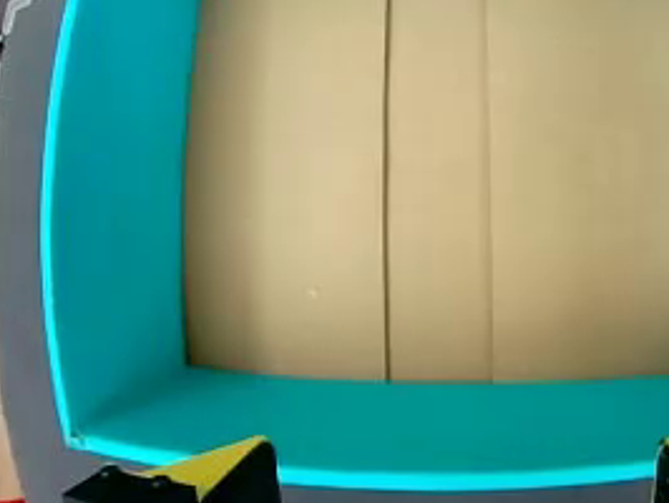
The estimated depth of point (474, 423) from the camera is 247 millimeters.
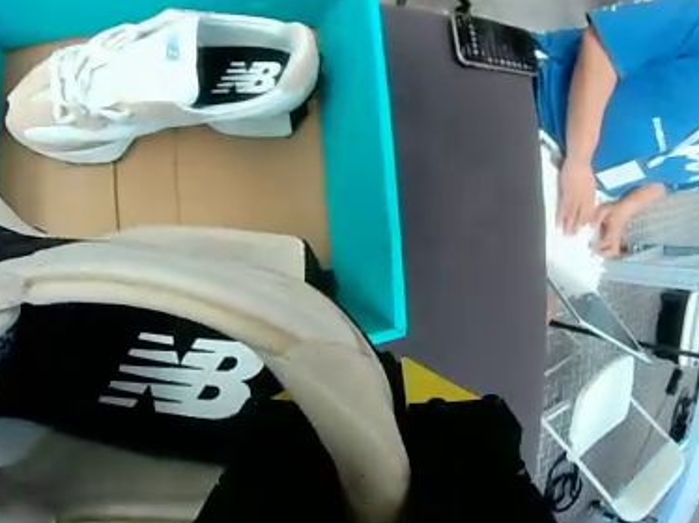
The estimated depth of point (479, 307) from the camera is 478 millimeters.
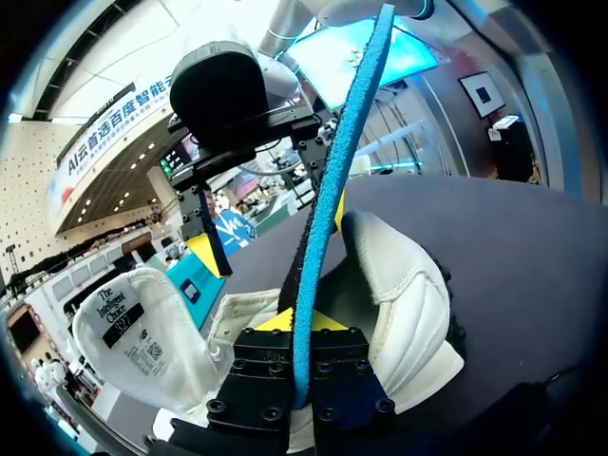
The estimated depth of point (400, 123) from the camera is 2876 millimeters.
